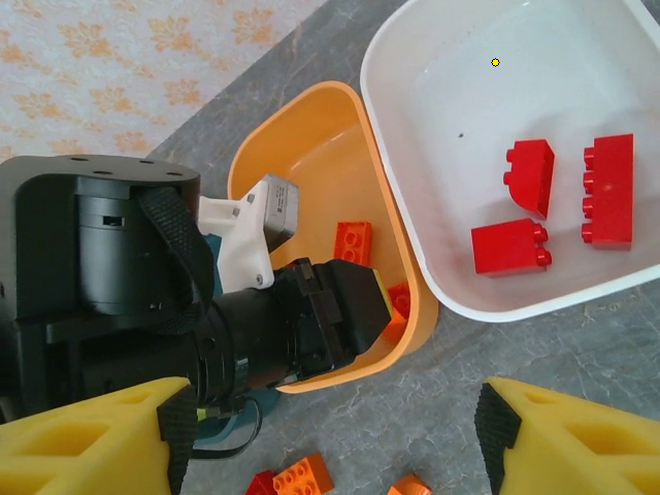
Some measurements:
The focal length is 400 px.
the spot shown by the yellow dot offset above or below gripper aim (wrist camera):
up: 0.063 m
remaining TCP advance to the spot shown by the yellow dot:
0.279 m
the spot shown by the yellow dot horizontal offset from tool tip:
right: 0.127 m
